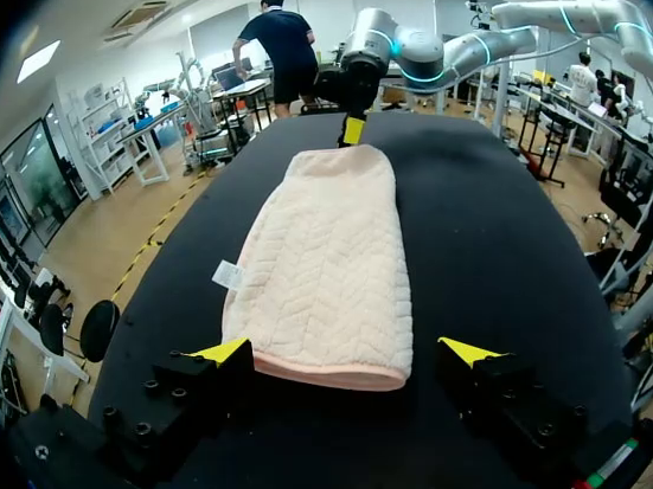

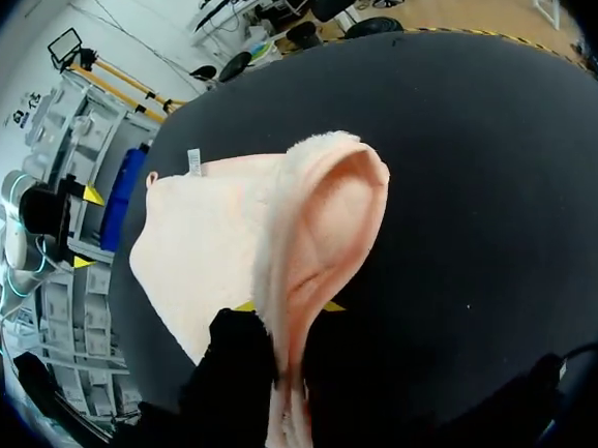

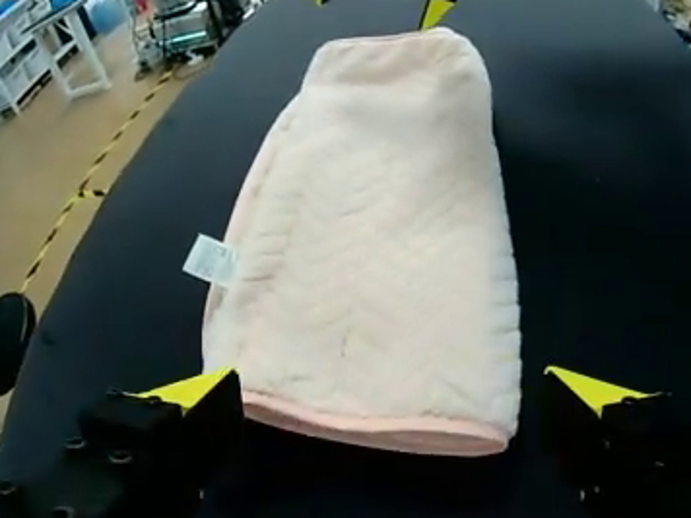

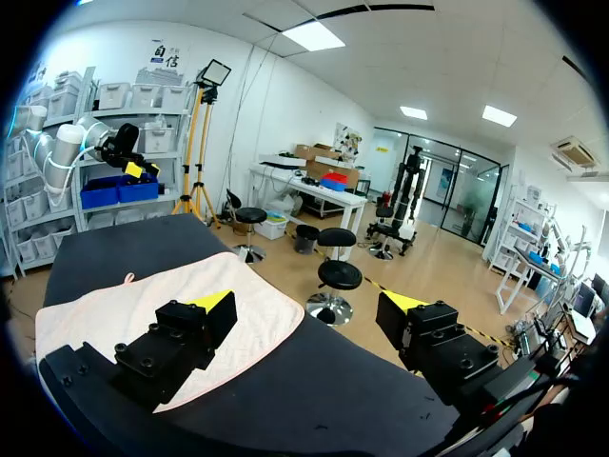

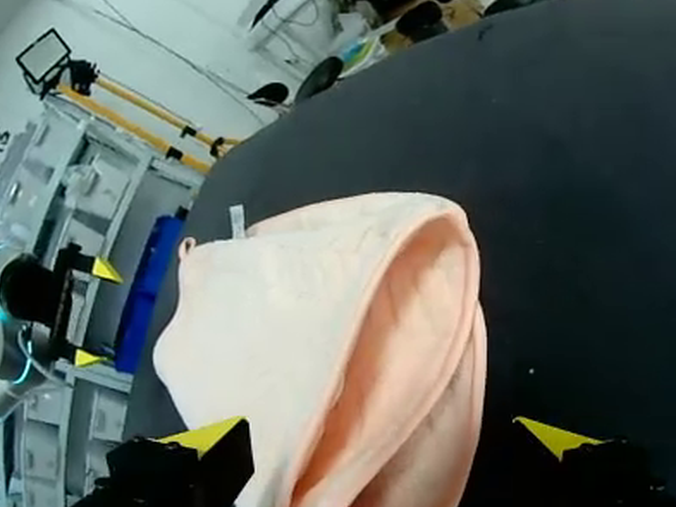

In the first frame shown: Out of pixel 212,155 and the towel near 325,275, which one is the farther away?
pixel 212,155
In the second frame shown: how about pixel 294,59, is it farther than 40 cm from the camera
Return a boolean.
false
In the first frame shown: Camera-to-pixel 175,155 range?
283.8 cm
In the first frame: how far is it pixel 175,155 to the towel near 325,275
355.1 cm
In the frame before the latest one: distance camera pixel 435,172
374.7 cm
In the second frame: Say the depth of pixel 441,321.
9.5 cm
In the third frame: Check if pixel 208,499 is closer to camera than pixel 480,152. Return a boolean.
true
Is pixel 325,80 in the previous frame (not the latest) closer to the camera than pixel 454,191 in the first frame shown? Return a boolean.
false
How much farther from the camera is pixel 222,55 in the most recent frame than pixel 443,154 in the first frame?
165.4 cm
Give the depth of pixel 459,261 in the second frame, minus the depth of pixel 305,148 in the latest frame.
-29.3 cm
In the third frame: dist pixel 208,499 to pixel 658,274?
30.9 cm
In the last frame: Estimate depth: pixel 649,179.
10.2 cm
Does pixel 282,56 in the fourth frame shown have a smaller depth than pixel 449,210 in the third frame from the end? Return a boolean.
false
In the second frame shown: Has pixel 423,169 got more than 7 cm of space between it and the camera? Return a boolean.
true
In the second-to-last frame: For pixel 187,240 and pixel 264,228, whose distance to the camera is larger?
pixel 264,228
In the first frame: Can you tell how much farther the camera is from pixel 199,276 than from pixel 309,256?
4.1 cm
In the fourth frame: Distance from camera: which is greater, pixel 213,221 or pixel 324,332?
pixel 213,221
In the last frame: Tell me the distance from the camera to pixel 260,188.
44.8 cm
